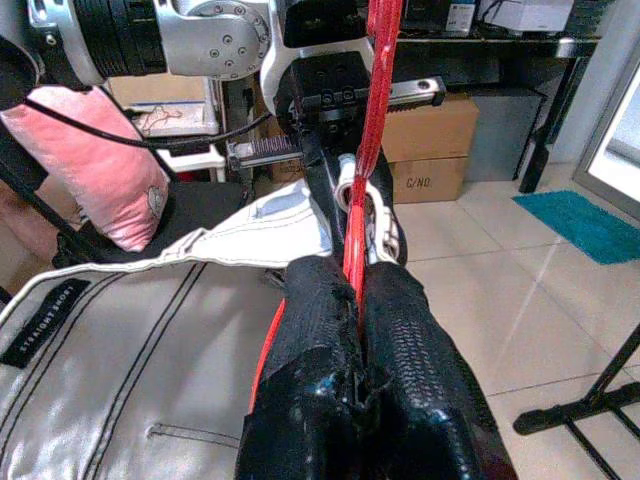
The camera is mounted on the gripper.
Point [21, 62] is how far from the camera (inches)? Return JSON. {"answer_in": 9.1}
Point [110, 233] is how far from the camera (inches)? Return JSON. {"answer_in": 37.1}
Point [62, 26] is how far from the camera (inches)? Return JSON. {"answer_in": 9.1}
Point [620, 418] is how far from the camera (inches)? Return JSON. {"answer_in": 37.7}
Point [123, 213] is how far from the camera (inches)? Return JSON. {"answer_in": 36.8}
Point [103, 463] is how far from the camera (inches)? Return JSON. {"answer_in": 8.1}
